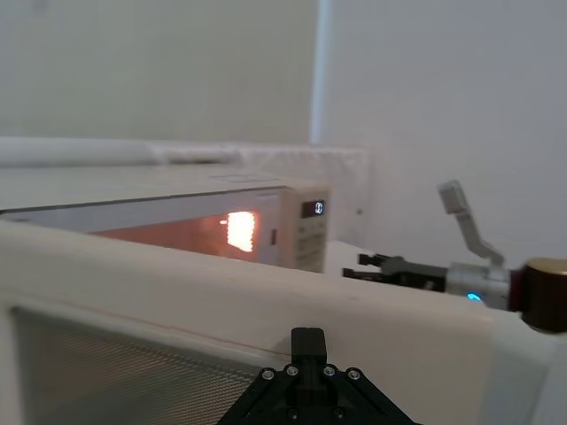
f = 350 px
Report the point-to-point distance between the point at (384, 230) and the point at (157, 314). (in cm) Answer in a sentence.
It's about 102.4 centimetres.
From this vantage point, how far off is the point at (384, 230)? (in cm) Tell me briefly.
About 114.2 centimetres.
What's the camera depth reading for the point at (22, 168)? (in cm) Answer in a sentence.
The point at (22, 168) sits about 48.7 centimetres away.
